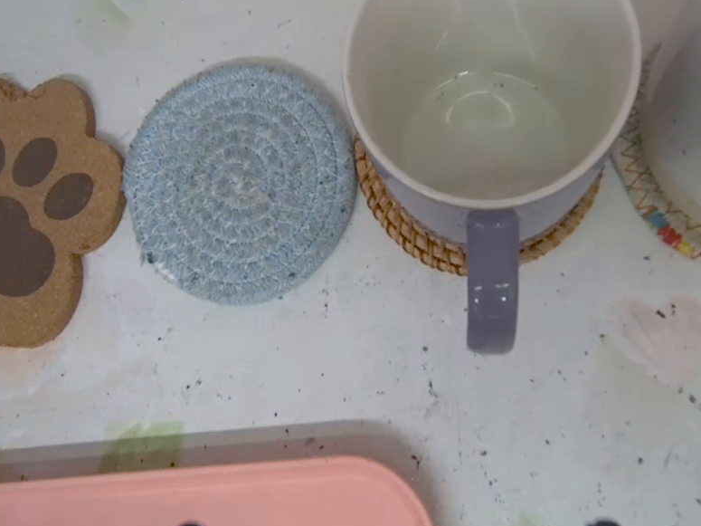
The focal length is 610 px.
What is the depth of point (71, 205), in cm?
27.9
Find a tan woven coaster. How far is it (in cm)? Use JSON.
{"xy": [426, 254], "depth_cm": 25.6}
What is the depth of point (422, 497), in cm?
23.7
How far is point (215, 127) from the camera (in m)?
0.280
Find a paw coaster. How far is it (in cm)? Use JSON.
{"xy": [10, 186], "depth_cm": 28.5}
